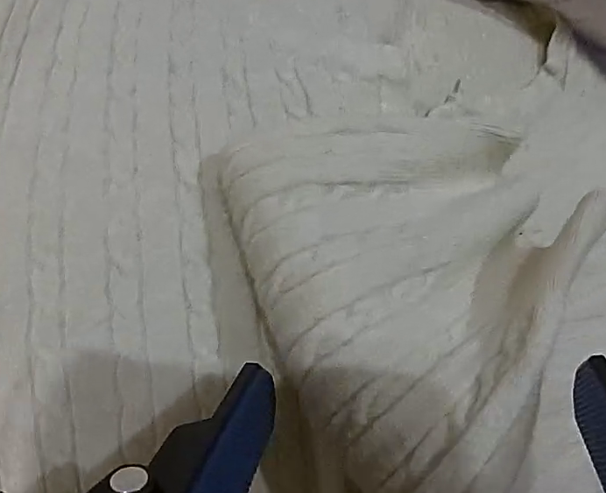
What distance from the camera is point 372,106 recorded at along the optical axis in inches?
6.93

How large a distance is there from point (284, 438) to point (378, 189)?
6.8cm

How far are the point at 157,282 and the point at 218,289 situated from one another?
16mm

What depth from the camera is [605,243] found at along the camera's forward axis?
0.684ft

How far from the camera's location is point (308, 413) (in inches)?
4.90

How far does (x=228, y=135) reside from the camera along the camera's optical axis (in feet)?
0.489

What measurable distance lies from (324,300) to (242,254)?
0.027 m

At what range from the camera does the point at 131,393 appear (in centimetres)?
11.5

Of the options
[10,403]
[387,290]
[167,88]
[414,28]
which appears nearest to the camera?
[10,403]

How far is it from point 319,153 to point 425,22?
0.104 m

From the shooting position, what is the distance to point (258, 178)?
138 mm

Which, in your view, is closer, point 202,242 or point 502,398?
point 502,398

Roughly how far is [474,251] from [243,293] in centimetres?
6.0

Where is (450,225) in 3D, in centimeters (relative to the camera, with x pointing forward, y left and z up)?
(13.7, -3.8, 0.5)

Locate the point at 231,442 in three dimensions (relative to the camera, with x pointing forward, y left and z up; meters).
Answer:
(0.092, 0.014, -0.035)

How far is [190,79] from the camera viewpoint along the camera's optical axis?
15.0cm

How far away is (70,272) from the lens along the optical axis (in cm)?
11.9

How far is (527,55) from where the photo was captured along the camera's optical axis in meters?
0.233

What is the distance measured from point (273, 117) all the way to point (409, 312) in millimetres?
72

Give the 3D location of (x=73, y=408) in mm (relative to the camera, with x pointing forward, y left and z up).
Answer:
(109, 52, -35)

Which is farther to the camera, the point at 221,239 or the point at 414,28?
the point at 414,28

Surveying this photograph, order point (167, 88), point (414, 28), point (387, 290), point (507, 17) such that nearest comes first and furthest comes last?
point (387, 290), point (167, 88), point (414, 28), point (507, 17)

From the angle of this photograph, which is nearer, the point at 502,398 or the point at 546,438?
the point at 502,398
